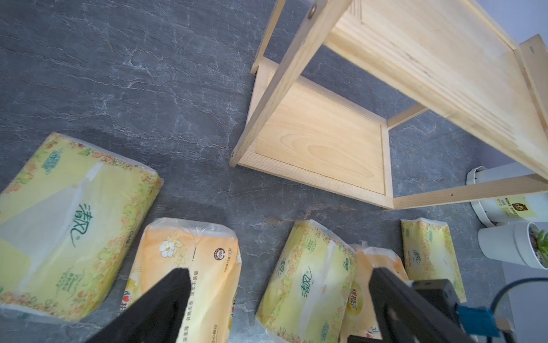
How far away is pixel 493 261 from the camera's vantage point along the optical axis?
1.585 ft

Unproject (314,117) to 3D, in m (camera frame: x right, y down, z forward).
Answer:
(0.067, -0.084, 0.332)

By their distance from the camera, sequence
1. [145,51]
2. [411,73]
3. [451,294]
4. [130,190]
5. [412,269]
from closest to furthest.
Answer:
[411,73]
[451,294]
[130,190]
[145,51]
[412,269]

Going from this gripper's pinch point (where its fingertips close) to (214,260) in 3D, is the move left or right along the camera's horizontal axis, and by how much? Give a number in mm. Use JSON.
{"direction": "left", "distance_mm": 64}

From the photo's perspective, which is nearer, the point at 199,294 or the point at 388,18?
the point at 388,18

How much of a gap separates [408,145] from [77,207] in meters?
0.58

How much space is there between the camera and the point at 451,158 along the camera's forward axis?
0.53 m

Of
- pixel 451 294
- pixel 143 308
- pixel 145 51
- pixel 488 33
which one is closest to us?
pixel 143 308

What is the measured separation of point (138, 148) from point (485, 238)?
29.30 inches

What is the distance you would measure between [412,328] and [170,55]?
0.36 meters

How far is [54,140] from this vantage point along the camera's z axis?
0.17 metres

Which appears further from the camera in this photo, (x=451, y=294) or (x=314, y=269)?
(x=314, y=269)

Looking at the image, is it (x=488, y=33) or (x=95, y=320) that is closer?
(x=95, y=320)

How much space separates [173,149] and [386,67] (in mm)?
243

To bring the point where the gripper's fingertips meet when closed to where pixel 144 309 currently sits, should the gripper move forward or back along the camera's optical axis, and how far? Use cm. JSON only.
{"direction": "back", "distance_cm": 2.5}

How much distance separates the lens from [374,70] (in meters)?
0.10

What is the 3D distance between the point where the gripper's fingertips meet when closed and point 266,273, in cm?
18.3

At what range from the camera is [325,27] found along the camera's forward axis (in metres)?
0.09

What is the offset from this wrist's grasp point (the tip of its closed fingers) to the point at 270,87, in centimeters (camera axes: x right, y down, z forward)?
(-0.5, -10.7, 4.6)

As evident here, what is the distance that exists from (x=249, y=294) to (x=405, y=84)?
0.850 feet

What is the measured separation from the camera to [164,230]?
0.631 ft

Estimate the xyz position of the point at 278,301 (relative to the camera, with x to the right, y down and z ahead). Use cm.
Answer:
(0.3, 14.1, 22.0)

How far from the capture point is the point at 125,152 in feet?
0.75

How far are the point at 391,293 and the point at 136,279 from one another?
0.666 ft

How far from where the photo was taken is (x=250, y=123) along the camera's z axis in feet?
0.61

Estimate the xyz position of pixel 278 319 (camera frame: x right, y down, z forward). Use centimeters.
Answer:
(0.3, 15.7, 21.4)

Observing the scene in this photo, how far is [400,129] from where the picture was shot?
0.47m
